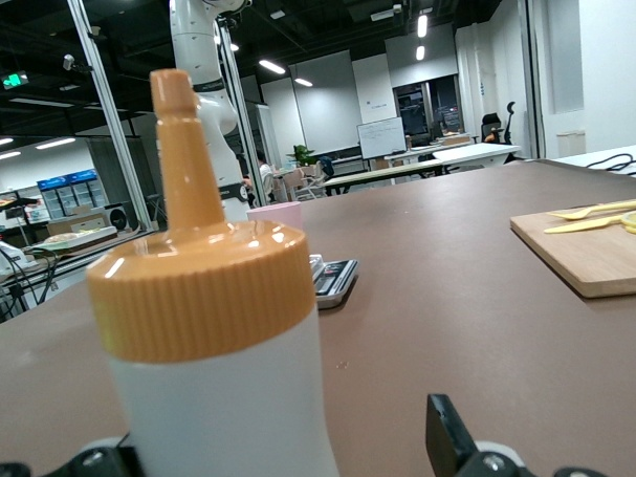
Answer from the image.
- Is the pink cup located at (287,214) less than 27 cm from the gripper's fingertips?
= Nope.
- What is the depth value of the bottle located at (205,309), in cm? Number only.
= 9
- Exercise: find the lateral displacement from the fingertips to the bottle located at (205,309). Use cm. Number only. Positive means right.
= -2
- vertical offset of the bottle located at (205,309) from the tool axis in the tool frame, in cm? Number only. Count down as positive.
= -6
